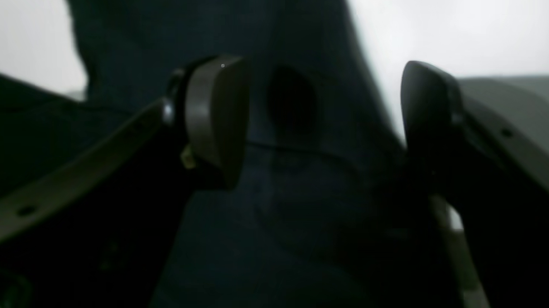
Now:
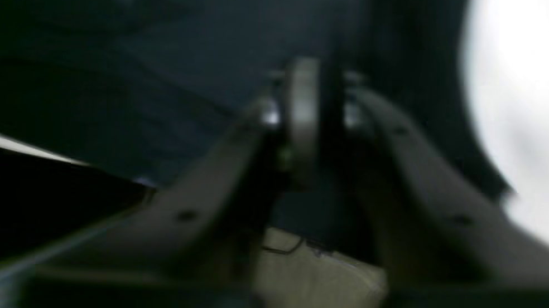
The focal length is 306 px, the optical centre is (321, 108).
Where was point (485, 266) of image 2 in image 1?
on the gripper
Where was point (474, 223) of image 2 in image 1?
on the gripper
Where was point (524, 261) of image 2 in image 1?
on the gripper
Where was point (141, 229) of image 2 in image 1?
on the gripper
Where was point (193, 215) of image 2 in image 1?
on the gripper
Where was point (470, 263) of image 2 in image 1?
on the gripper
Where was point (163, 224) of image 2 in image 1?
on the gripper
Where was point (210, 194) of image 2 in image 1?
on the gripper
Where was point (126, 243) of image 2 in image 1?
on the gripper
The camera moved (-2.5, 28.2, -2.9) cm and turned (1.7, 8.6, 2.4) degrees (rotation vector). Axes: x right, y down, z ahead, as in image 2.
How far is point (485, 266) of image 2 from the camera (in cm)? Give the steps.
Match in image 1: it moves with the camera, so can't triangulate
Estimated depth ≈ 4.6 cm
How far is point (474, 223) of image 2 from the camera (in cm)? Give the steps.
Match in image 1: it moves with the camera, so can't triangulate
Estimated depth ≈ 5.5 cm
